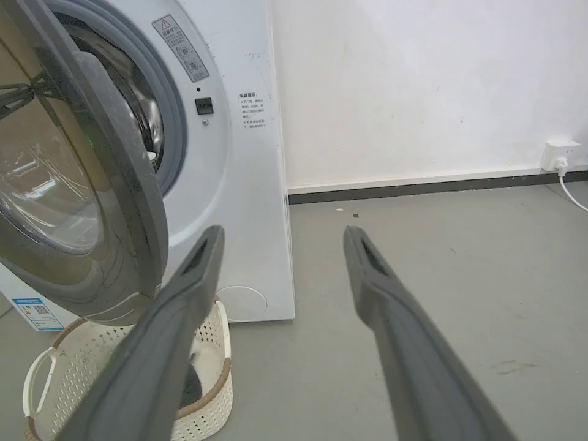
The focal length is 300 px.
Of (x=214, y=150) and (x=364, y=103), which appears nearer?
(x=214, y=150)

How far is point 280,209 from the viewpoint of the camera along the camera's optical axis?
48.8cm

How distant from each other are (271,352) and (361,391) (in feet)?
0.62

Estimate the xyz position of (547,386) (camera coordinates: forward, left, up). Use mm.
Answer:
(530, -445, -291)

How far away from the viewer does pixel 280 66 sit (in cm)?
82.8

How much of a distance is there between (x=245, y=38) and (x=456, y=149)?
2.870 feet

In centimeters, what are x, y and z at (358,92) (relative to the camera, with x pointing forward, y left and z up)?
(88.2, -18.6, 37.5)

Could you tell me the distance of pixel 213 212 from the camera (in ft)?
1.60

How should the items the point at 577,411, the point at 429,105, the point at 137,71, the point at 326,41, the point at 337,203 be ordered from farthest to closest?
the point at 337,203 > the point at 429,105 > the point at 326,41 > the point at 577,411 > the point at 137,71

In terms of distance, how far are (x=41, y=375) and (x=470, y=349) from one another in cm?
91.9

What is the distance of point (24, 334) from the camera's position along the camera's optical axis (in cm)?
69.0

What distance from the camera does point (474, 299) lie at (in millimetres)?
701

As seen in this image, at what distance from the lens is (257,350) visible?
627 mm

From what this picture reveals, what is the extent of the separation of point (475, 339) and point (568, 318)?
0.21 m

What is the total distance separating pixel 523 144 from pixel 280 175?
0.97 meters

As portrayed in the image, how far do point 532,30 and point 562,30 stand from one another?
8.8cm

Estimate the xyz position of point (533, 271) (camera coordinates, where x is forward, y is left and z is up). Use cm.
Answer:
(75.5, -58.9, -12.5)

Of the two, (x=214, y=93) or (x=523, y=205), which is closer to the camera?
(x=214, y=93)

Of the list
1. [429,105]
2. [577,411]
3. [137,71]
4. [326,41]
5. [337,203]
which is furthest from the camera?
[337,203]

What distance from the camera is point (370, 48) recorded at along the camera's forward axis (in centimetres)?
82.0

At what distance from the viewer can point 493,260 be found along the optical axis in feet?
2.62

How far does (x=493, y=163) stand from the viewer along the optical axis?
3.394 feet

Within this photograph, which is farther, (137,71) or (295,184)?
(295,184)
